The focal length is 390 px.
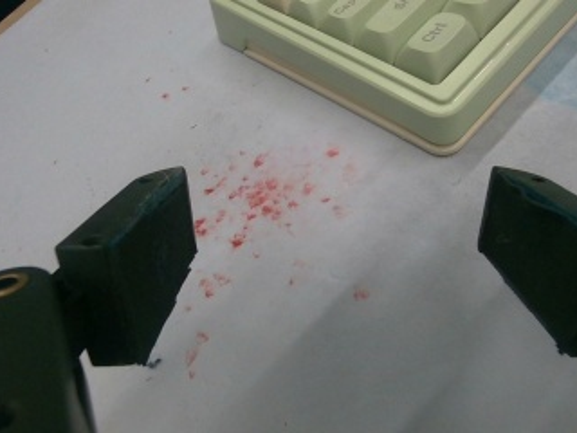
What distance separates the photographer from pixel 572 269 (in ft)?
0.229

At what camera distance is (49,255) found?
0.187 m

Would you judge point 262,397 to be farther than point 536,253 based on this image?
Yes

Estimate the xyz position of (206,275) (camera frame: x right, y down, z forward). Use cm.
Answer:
(-3.0, 2.2, 14.8)

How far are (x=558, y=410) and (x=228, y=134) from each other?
155mm

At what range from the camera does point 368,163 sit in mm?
144

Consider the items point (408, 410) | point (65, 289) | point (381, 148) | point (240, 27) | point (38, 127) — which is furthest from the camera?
point (38, 127)

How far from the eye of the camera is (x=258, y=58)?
193mm

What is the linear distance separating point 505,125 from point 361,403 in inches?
4.02

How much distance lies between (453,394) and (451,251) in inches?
1.60

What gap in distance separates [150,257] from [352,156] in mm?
89

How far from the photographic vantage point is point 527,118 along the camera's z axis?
0.127 meters

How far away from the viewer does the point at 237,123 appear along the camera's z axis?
0.596ft

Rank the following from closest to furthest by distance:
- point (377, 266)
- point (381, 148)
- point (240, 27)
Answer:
1. point (377, 266)
2. point (381, 148)
3. point (240, 27)

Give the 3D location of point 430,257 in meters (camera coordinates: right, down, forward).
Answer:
(0.044, 0.013, 0.119)

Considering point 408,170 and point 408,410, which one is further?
point 408,170

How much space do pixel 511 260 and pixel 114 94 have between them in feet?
0.739

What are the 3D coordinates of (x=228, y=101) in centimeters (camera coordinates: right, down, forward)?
(-2.9, -5.5, 19.1)

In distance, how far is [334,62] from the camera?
0.467 ft

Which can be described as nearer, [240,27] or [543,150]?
[543,150]

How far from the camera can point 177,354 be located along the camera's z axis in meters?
0.137

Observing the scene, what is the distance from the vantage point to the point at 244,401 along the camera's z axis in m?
0.121
